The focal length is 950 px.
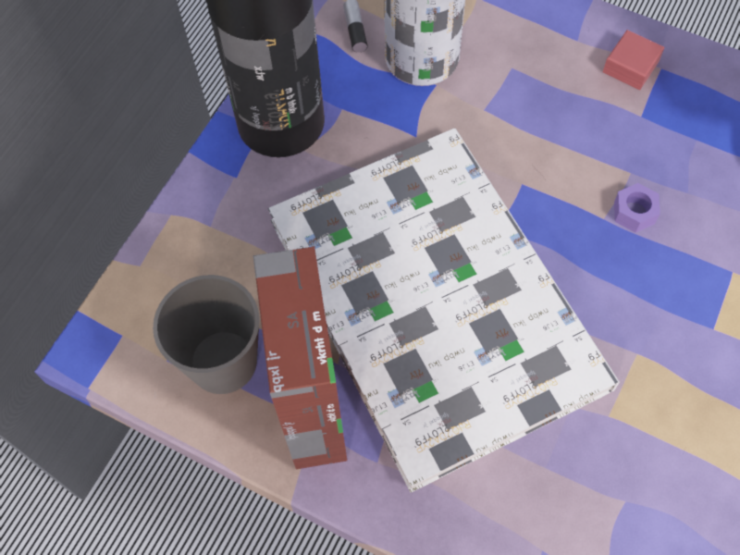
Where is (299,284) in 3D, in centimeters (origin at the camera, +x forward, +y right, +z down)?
(56.7, -4.2, 0.4)

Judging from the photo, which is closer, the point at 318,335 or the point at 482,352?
the point at 318,335

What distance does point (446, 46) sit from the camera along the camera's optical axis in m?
0.794

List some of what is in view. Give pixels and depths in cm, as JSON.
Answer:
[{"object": "cup", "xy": [209, 332], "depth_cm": 73.0}, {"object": "battery", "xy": [355, 26], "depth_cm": 85.0}]

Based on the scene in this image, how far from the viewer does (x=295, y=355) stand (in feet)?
1.796

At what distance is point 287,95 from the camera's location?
0.735m

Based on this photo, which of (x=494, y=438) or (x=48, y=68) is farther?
(x=48, y=68)

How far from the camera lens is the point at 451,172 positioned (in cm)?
77.5

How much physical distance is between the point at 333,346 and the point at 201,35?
1502 mm

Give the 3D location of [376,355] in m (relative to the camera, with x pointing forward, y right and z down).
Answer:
(0.707, 0.004, 0.058)

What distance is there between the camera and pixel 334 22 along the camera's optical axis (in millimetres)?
871

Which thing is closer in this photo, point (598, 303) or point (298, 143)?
point (598, 303)

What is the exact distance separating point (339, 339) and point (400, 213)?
4.62 inches

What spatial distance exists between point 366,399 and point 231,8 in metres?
0.289

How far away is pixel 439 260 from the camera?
0.740m

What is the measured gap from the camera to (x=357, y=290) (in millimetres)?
730

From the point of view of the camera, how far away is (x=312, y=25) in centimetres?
70.2

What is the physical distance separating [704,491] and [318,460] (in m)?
0.275
